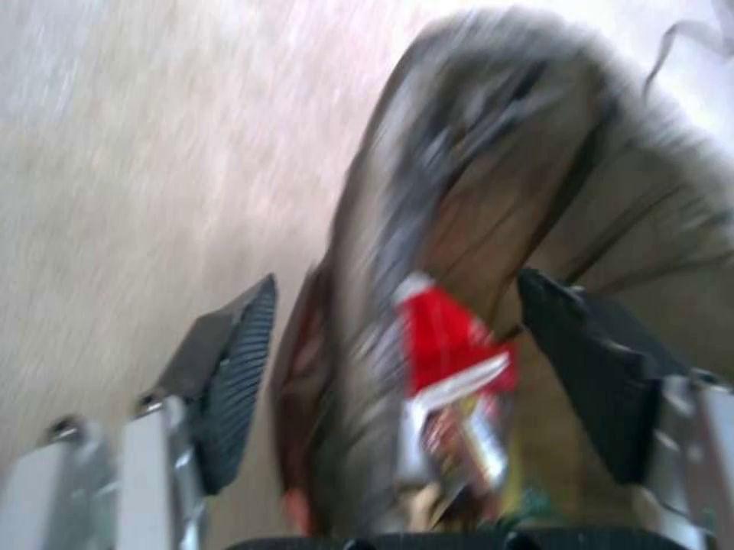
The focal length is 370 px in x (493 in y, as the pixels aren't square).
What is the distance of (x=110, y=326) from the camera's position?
0.991 ft

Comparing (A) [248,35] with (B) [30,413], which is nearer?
(B) [30,413]

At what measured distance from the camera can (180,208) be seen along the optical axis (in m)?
0.348

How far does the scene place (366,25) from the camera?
521 millimetres

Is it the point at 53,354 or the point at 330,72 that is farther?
the point at 330,72

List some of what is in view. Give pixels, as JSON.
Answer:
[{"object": "red cup", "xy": [446, 351]}]

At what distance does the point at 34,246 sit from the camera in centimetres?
29.2

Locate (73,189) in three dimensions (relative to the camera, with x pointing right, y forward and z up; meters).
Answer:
(-0.248, 0.312, 0.057)

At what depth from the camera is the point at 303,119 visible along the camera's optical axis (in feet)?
1.420

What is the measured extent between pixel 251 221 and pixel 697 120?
1125 mm

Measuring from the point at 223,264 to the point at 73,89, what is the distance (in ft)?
0.578

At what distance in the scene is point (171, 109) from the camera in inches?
14.47

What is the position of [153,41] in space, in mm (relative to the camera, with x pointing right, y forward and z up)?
(-219, 379, 183)

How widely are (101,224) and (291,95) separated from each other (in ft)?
0.729

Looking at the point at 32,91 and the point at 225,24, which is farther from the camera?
the point at 225,24

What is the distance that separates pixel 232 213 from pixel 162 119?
0.096 metres

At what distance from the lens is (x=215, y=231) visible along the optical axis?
0.357 m

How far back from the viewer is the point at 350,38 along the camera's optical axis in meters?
0.500
